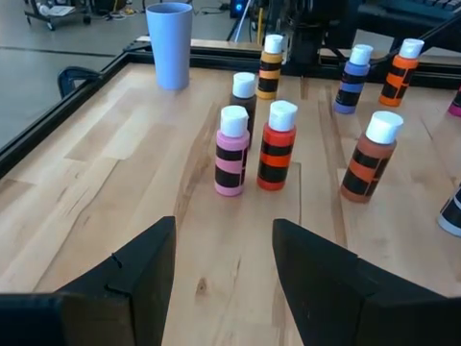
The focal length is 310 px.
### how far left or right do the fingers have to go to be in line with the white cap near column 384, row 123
right: 164 mm

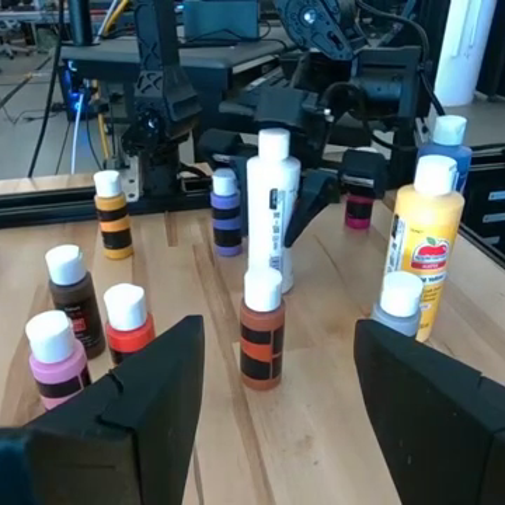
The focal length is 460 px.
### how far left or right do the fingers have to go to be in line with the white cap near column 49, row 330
left: 125 mm

